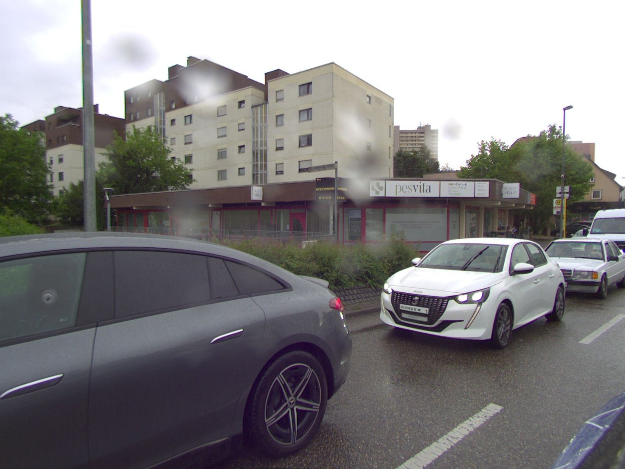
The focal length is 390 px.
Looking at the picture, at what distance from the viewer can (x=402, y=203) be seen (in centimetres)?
2205

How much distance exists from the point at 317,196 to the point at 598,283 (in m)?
10.2

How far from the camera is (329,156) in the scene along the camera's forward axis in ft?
134

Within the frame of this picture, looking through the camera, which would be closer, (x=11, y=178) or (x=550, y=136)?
(x=11, y=178)

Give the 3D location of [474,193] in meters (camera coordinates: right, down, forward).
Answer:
(8.61, -2.11, 21.35)

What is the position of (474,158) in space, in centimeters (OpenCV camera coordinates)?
(1899, -867, 4693)

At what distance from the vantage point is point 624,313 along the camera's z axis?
7631 millimetres

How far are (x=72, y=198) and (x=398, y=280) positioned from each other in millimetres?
59815

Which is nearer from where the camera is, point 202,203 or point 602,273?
point 602,273

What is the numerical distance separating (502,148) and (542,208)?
7983mm

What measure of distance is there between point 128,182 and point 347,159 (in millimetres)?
23081

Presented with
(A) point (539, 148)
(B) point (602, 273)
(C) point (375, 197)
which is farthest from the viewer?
(A) point (539, 148)

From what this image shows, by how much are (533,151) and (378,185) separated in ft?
95.0

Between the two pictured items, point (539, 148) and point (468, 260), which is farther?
point (539, 148)

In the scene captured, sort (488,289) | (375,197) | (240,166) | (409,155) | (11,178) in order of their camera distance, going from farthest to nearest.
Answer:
(409,155), (240,166), (11,178), (375,197), (488,289)

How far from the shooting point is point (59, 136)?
58163 mm

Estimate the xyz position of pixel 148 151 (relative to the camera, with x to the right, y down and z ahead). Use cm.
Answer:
(-1690, -824, 3875)

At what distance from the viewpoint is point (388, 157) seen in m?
51.7

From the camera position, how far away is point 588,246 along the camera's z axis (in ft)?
36.4

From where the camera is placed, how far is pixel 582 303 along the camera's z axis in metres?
9.10

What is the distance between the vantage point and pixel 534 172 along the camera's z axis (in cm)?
3947

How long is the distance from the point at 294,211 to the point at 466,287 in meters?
22.1

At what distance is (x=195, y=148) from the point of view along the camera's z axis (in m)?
53.4
